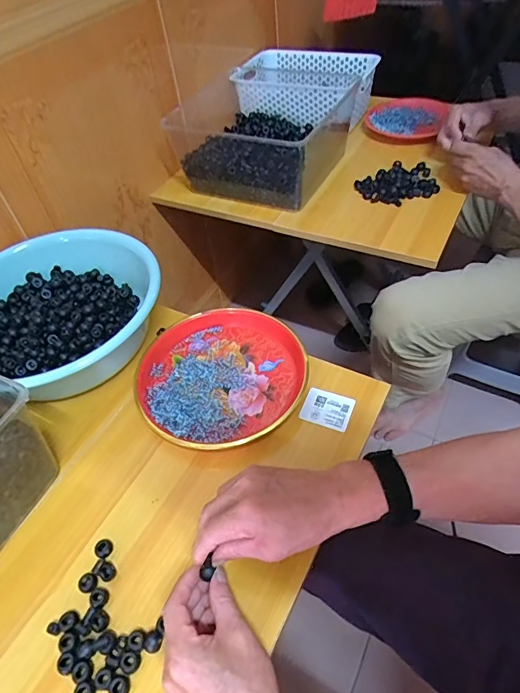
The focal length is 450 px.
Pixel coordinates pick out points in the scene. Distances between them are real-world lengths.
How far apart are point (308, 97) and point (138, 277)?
48.9 cm

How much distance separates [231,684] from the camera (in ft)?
1.09

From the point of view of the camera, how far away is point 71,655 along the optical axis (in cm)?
39.8

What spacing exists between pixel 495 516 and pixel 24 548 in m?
0.47

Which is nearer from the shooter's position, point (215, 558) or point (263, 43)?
point (215, 558)

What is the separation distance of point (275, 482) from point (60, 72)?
61.7cm

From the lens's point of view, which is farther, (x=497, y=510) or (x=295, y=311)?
(x=295, y=311)

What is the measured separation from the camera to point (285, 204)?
796 millimetres

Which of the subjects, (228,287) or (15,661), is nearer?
(15,661)

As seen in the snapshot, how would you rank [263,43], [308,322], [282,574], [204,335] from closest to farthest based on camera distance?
[282,574] → [204,335] → [263,43] → [308,322]

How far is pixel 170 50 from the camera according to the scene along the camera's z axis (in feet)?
2.48

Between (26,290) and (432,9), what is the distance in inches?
38.96

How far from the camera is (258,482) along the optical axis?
1.232ft

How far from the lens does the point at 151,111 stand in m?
0.78

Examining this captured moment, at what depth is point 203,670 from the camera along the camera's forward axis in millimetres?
334

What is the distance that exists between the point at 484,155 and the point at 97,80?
1.987 ft

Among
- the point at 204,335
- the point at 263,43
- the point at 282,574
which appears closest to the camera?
the point at 282,574

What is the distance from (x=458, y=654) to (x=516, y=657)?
49mm

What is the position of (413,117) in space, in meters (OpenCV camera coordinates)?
(0.305, -0.456, 0.892)

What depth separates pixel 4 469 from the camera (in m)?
0.44

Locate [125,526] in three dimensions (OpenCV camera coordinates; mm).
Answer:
(-143, 192, 478)

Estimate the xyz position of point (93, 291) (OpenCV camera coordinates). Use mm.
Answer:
(-245, -81, 661)

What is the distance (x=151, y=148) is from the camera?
0.82m
